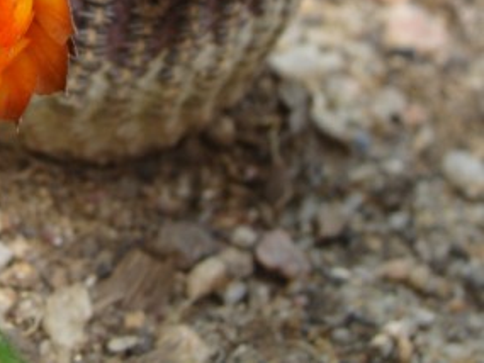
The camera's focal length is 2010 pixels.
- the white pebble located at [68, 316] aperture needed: 9 millimetres
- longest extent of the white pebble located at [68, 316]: 14 millimetres
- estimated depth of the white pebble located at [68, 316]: 438 millimetres
